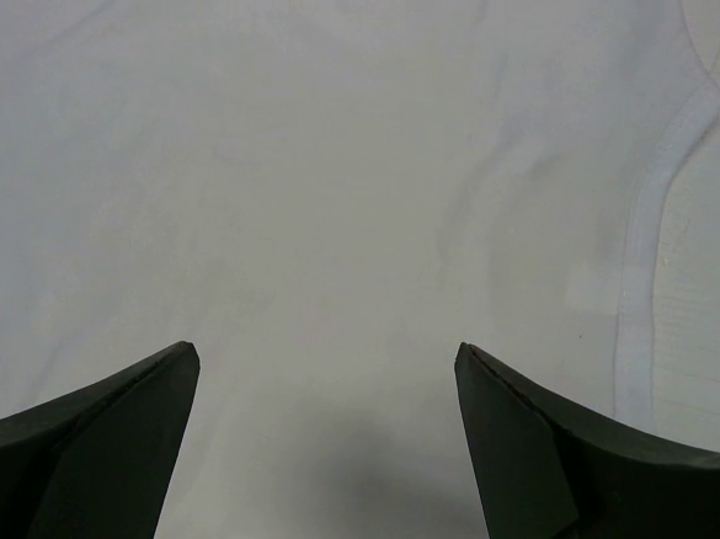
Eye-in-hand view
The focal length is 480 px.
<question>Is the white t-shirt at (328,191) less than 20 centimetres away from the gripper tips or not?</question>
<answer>Yes.</answer>
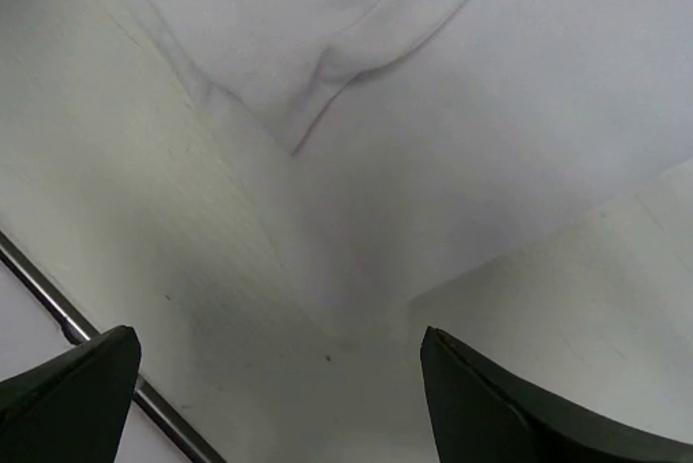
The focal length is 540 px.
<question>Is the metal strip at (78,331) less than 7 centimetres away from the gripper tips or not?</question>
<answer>No.</answer>
